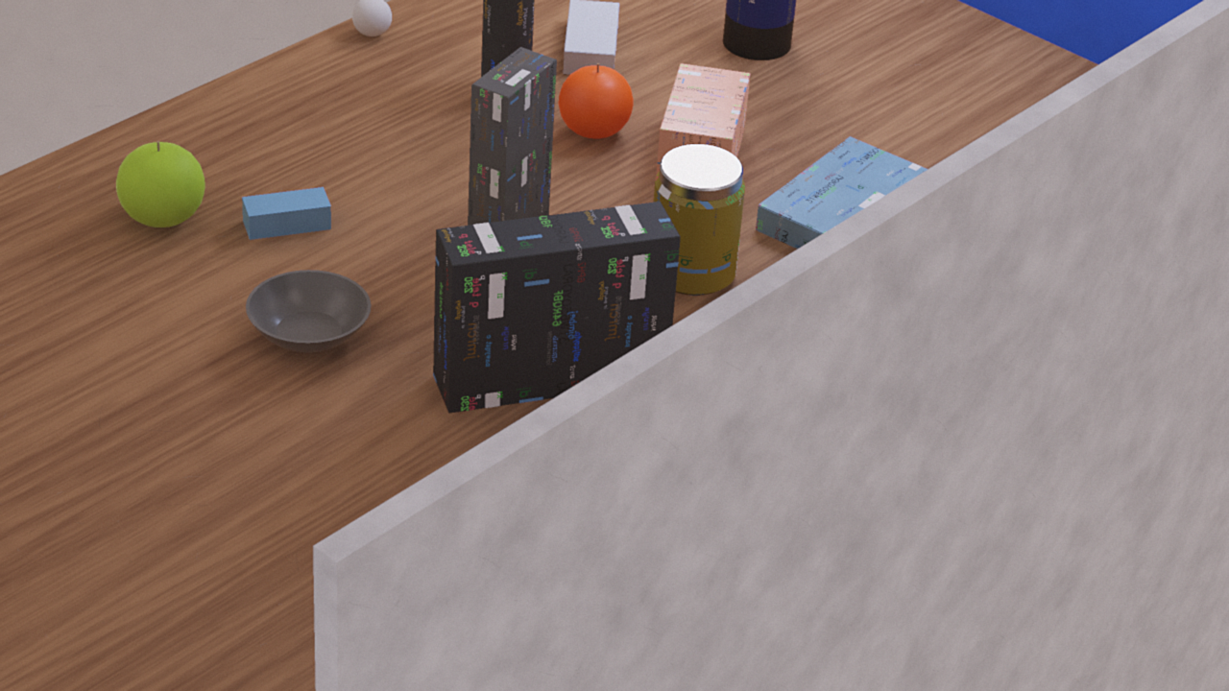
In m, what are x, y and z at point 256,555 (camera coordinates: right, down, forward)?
(-0.294, 0.172, 2.098)

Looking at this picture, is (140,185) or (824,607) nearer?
(824,607)

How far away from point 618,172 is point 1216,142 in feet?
2.151

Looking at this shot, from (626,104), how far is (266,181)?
374 millimetres

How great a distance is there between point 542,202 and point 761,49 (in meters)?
0.425

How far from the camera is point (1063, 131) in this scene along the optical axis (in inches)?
76.52

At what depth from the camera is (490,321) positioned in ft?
7.262

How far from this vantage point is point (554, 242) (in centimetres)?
220.3

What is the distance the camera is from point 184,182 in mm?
2427

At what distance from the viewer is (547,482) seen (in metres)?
1.608

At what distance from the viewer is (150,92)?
4344 millimetres

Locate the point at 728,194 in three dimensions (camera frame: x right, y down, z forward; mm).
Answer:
(105, -140, 2367)

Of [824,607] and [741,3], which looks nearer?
[824,607]

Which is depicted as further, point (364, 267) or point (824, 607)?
point (364, 267)

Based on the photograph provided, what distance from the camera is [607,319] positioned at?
225.2cm

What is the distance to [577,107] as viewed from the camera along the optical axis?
8.529 ft

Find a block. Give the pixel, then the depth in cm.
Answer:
(286, 213), 245.5 cm

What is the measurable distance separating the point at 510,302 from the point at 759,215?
0.392 m
